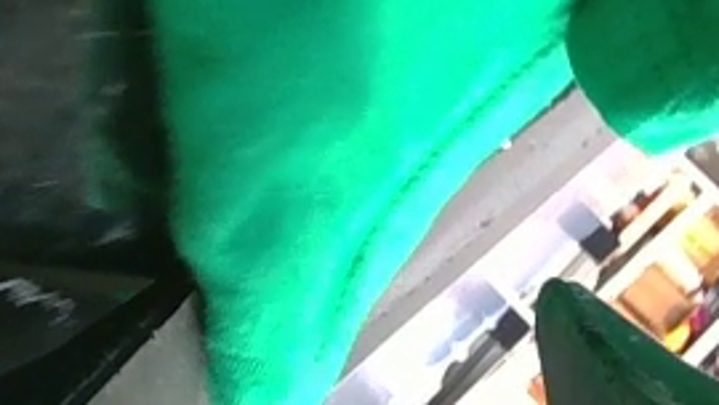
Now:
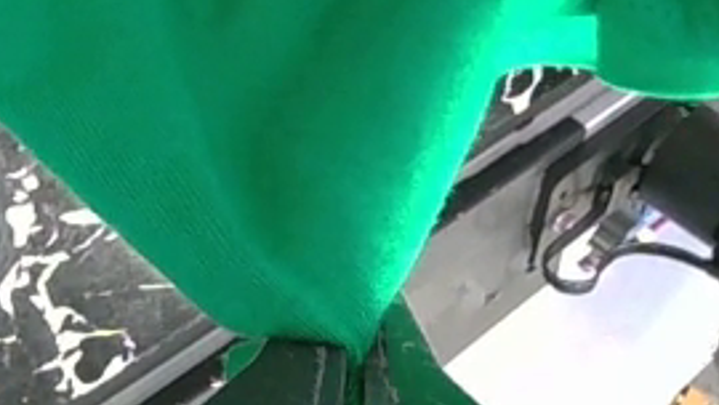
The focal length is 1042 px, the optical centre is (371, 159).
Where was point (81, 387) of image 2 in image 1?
hidden
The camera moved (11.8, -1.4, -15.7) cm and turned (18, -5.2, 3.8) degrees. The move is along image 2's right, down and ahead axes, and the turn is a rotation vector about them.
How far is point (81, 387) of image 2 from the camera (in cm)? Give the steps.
In image 1: hidden, so can't triangulate
Estimated depth: about 34.0 cm
